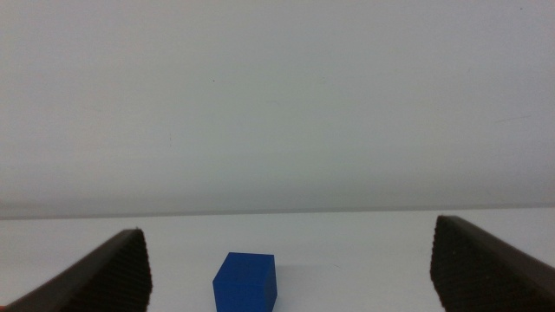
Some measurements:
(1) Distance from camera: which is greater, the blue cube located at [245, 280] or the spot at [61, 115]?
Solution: the spot at [61, 115]
